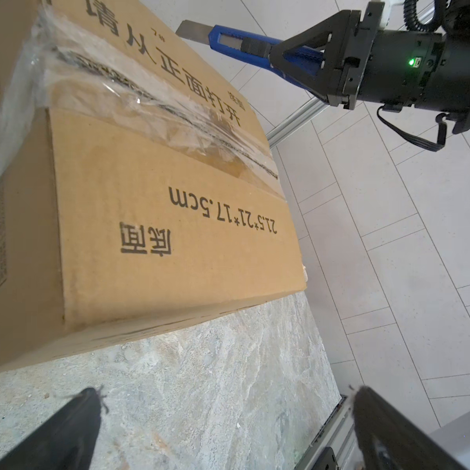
**L/R offset to the blade located at (195, 31) from the tips? Roughly is fine.**
left 3 cm

**To grab the box located at (130, 234), do I steer left or right?**
left

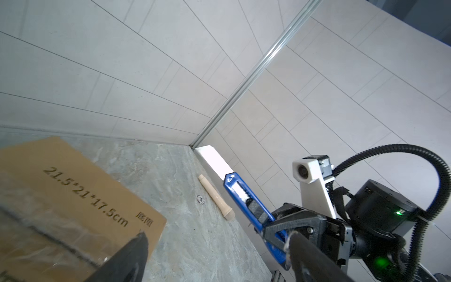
**L/R offset to the cardboard box located at (60, 193) from the tips? Roughly is fine.**
left 19 cm

